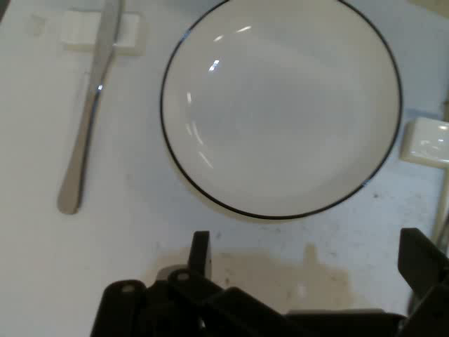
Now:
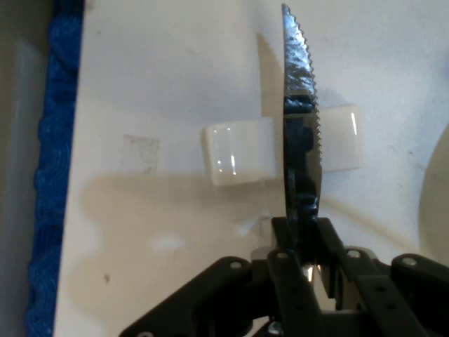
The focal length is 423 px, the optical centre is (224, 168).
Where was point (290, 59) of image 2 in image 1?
out of view
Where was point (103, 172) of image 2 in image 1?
[13, 32]
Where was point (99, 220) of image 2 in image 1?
[3, 57]
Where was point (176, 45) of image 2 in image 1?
out of view
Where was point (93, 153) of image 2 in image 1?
[12, 22]
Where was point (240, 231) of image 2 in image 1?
[71, 79]
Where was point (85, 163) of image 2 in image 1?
[7, 26]
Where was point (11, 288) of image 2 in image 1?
out of view
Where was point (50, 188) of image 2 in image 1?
hidden
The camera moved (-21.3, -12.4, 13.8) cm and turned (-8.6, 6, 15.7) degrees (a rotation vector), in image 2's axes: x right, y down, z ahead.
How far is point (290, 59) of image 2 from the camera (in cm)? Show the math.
Match in image 1: out of view, so can't triangulate
Estimated depth ≈ 17.2 cm
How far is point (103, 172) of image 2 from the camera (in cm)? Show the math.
Match in image 1: (13, 32)
Lens distortion: small
With the camera's turn undone = (13, 32) rotated by (8.6, -6, -15.7) degrees = (-101, 25)
Parallax in x = -101 - 103 = -204 px
Pixels from centre = -101 - 224 = -325 px
Depth = (focal length * move right - pixels from centre * move ahead) / parallax = (423 * (-21.3) - (-325) * 13.8) / (-204) = (-9009.9 - (-4485)) / (-204) = -4524.9 / (-204) = 22.2 cm
